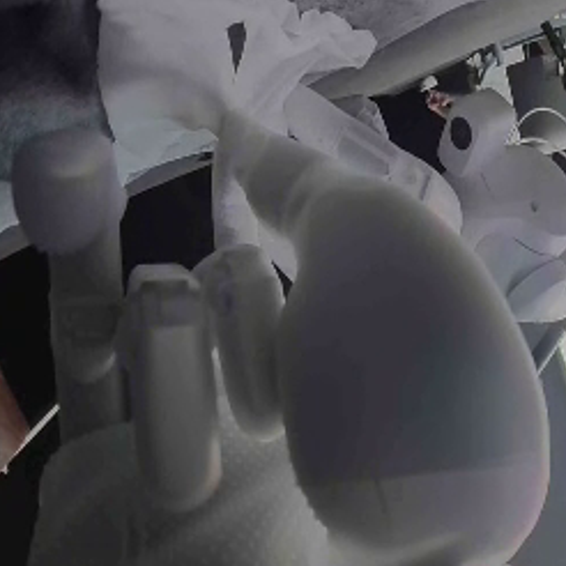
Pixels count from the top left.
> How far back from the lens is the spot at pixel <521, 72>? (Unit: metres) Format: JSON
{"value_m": 0.843}
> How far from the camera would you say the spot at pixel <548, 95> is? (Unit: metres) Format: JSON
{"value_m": 0.805}
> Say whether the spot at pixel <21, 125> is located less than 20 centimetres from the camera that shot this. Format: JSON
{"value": true}
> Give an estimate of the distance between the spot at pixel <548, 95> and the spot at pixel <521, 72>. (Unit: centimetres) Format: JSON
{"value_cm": 12.9}
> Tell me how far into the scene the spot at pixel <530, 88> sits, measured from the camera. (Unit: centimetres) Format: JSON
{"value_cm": 83.7}
